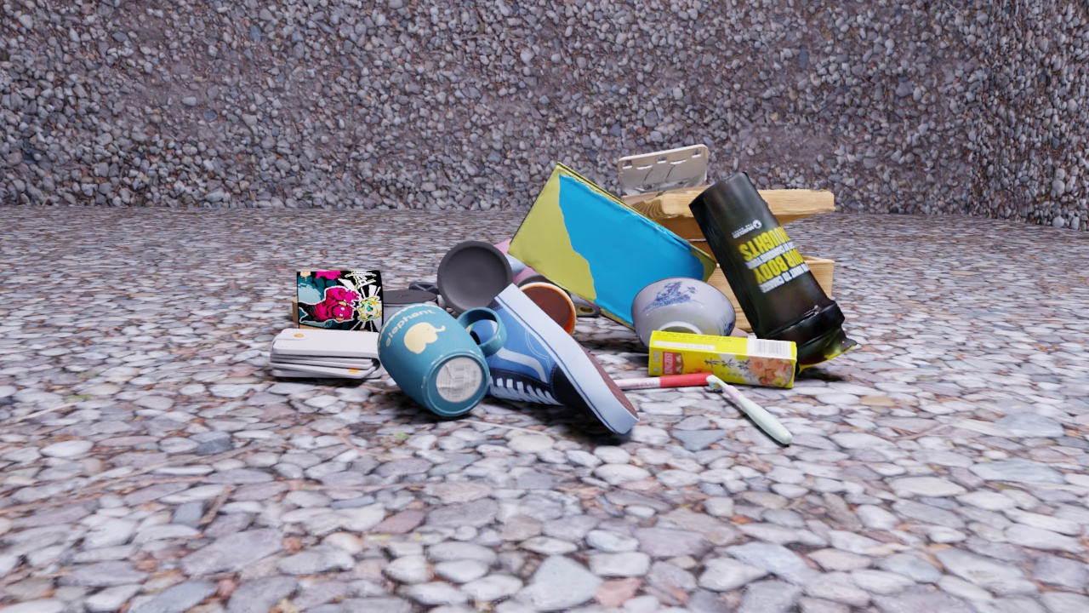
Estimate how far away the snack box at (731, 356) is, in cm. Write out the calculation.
Opposite edges: (649, 351), (796, 364)
Physical size across the view: about 15.3 cm
Apparent size = sqrt((796 - 649)^2 + (364 - 351)^2) = 148 px
Focal length: about 780 px
Distance = focal length * physical size / apparent size = 780 * 15.3 / 148 = 80.6 cm
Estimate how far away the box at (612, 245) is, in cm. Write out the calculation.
Opposite edges: (549, 177), (710, 277)
Physical size across the view: about 22.2 cm
Apparent size = sqrt((710 - 549)^2 + (277 - 177)^2) = 190 px
Distance = focal length * physical size / apparent size = 780 * 22.2 / 190 = 91.1 cm
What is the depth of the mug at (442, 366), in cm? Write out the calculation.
Opposite edges: (377, 343), (504, 343)
Physical size across the view: about 11.6 cm
Apparent size = 504 - 377 = 127 px
Distance = focal length * physical size / apparent size = 780 * 11.6 / 127 = 71.2 cm
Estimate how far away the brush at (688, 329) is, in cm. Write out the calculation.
Opposite edges: (638, 339), (743, 329)
Physical size across the view: about 12.8 cm
Apparent size = sqrt((743 - 638)^2 + (339 - 329)^2) = 105 px
Distance = focal length * physical size / apparent size = 780 * 12.8 / 105 = 95.1 cm
